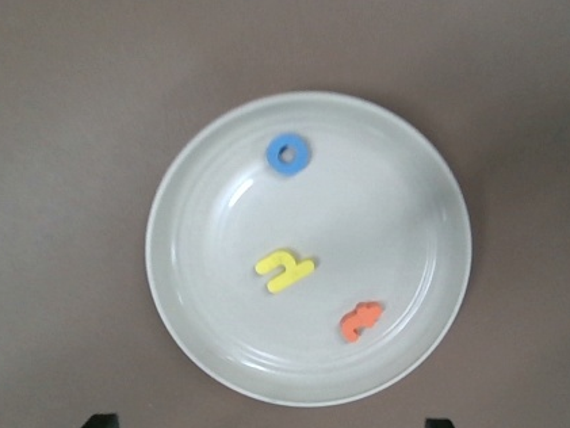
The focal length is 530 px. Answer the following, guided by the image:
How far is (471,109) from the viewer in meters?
0.324

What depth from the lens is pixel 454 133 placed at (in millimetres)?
327

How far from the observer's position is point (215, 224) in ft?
1.108

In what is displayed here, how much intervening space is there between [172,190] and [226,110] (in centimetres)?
6.0

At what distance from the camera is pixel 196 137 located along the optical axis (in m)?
0.306

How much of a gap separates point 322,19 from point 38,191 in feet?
0.685

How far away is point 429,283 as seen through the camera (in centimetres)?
33.5

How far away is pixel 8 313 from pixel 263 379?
179 millimetres

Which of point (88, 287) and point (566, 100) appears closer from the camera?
point (566, 100)

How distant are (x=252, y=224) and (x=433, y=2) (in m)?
0.174

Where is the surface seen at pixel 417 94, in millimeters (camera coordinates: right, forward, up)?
(82, 324, 74)

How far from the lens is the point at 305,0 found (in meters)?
0.316

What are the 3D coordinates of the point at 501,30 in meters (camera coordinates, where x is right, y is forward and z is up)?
(0.131, 0.314, 0.111)

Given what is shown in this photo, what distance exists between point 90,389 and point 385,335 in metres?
0.211

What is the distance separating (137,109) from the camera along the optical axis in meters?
0.331

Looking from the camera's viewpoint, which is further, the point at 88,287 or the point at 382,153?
the point at 88,287

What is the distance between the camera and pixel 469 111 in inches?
12.76

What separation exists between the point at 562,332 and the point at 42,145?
367 mm

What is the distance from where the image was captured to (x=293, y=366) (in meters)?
0.351

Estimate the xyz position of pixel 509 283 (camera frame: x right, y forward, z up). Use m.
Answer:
(0.152, 0.344, -0.047)
